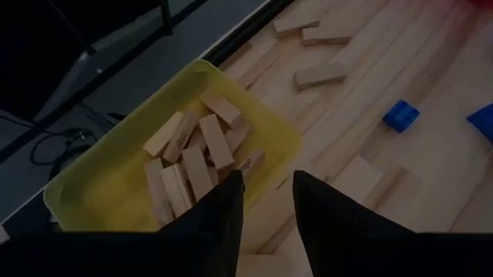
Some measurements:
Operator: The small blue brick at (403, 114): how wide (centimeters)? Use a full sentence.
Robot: A grasp on the small blue brick at (403, 114) requires a jaw opening of about 3.8 centimetres.
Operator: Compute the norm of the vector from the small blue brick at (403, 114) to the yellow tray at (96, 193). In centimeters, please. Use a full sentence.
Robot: As the crow flies, the small blue brick at (403, 114) to the yellow tray at (96, 193) is 43.4 centimetres.
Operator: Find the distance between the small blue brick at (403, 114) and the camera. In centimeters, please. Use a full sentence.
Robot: The distance between the lens and the small blue brick at (403, 114) is 33.8 centimetres.
